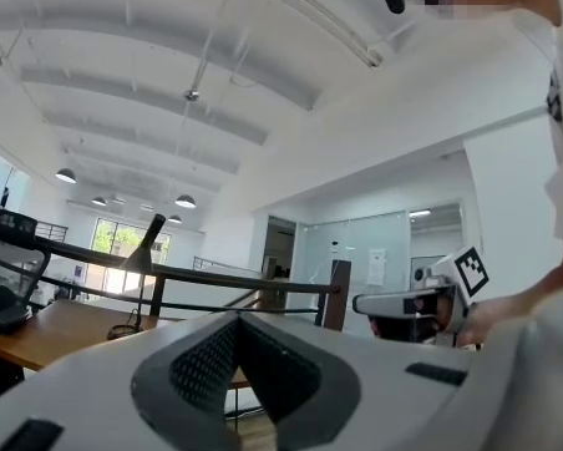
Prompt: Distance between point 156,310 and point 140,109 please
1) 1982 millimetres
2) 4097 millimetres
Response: 2

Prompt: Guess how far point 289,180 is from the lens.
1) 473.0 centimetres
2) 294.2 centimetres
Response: 2

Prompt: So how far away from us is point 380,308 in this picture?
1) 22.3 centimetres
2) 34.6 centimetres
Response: 1

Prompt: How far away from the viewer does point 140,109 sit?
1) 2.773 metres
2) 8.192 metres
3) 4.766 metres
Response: 1

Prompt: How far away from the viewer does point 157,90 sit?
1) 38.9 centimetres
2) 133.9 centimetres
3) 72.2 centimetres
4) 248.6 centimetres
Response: 4

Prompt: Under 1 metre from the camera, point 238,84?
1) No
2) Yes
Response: 1

